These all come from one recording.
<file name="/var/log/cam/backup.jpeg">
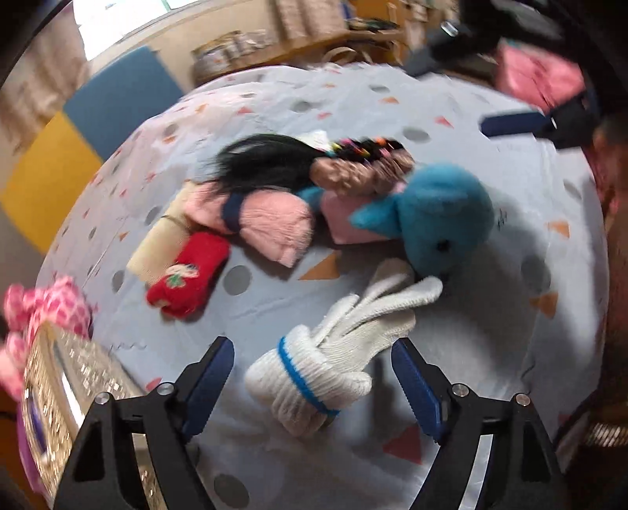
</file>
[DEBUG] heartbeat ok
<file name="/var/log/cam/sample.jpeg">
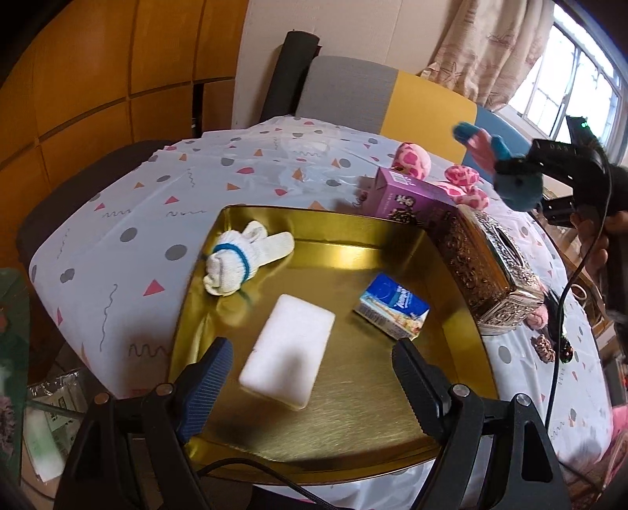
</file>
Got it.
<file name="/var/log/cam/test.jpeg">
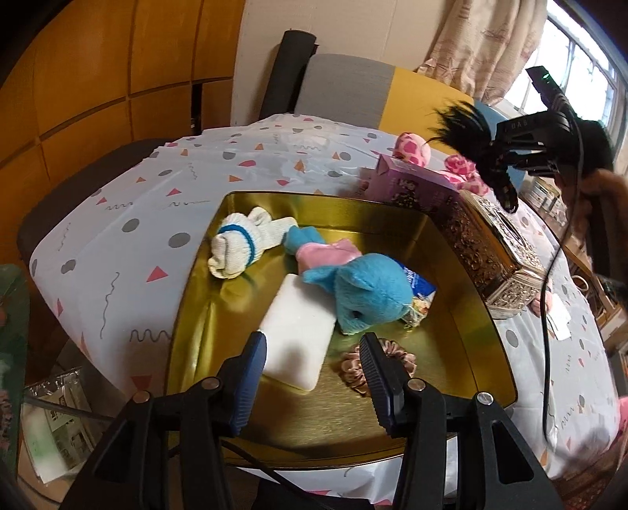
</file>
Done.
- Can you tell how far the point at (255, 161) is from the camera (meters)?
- About 0.440m.
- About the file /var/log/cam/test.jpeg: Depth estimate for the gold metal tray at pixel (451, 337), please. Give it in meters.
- About 0.232m.
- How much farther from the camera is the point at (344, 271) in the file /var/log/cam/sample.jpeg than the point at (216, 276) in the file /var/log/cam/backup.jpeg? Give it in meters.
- 0.101m.
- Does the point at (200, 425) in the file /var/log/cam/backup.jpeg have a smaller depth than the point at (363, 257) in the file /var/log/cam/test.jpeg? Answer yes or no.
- Yes.
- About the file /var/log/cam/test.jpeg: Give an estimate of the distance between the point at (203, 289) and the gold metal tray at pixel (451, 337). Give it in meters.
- About 0.263m.
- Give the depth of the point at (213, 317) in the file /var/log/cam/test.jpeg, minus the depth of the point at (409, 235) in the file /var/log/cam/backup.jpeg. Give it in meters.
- 0.078m.
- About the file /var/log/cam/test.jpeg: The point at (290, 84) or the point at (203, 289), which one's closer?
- The point at (203, 289).
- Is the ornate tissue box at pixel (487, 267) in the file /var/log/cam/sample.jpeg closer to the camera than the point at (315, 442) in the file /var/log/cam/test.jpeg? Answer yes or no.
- No.
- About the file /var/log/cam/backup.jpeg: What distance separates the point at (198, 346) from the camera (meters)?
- About 0.171m.
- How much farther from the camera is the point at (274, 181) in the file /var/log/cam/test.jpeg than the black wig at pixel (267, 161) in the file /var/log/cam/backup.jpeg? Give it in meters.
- 0.235m.
